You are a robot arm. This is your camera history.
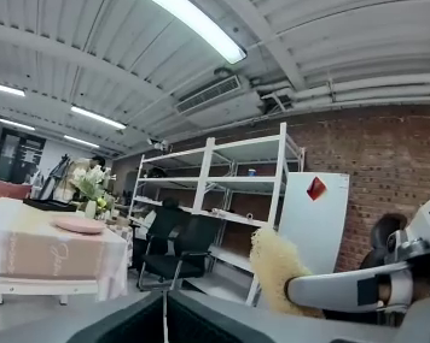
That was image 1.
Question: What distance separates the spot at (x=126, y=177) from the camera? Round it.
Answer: ~4.5 m

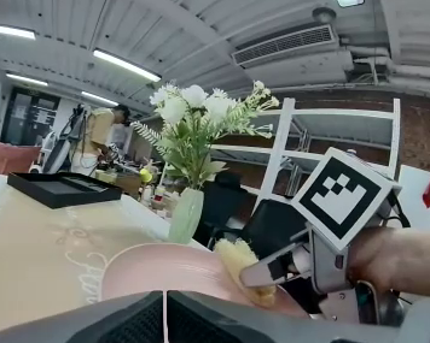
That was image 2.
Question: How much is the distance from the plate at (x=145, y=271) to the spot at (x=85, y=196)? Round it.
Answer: ~0.3 m

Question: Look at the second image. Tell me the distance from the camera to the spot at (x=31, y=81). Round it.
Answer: ~3.0 m

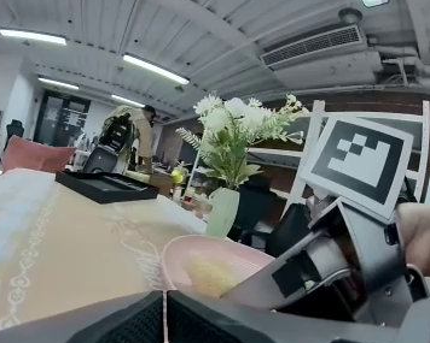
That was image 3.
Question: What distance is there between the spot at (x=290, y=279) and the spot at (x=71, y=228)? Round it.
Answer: ~0.3 m

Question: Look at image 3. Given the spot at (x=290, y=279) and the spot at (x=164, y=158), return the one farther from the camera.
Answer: the spot at (x=164, y=158)

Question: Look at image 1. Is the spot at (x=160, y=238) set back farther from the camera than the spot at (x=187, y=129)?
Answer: nope

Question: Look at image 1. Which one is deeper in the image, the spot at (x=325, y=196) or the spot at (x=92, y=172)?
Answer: the spot at (x=325, y=196)

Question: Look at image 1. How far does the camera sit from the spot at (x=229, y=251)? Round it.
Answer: ~2.2 m

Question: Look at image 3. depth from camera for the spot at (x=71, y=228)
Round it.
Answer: ~0.2 m

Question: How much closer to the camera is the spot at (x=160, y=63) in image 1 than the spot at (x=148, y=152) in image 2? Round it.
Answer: 1.8 m

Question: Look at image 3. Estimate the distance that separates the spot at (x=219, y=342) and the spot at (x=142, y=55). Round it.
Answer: ~3.9 m

